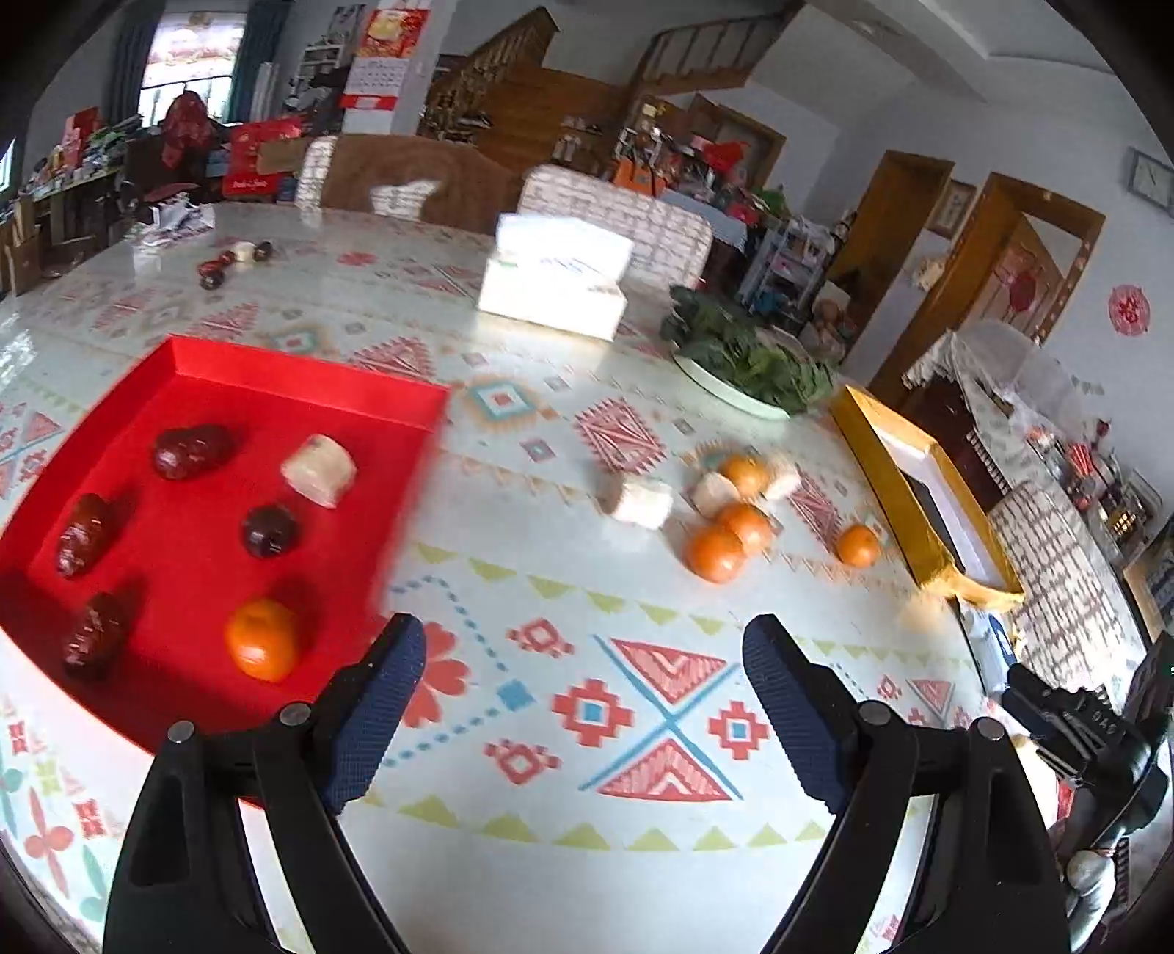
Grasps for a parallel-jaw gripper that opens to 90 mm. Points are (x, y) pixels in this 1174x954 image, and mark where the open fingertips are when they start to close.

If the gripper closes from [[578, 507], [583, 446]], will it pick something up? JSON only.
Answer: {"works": false, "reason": "misses"}

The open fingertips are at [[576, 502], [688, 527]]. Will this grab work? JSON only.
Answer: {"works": true}

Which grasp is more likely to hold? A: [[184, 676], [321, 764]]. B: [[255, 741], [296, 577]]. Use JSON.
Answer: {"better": "B", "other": "misses"}

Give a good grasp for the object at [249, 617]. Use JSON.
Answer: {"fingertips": [[226, 688], [321, 618]]}

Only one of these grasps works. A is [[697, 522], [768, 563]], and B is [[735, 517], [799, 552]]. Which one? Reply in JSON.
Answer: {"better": "A", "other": "slips"}

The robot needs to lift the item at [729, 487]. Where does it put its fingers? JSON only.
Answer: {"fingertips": [[696, 522], [769, 559]]}

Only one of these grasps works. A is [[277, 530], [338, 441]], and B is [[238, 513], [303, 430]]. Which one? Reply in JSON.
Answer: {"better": "A", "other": "misses"}

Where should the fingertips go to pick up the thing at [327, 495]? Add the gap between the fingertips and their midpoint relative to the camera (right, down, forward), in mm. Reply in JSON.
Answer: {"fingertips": [[272, 528], [347, 443]], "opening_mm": 71, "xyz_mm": [-144, -7, 206]}

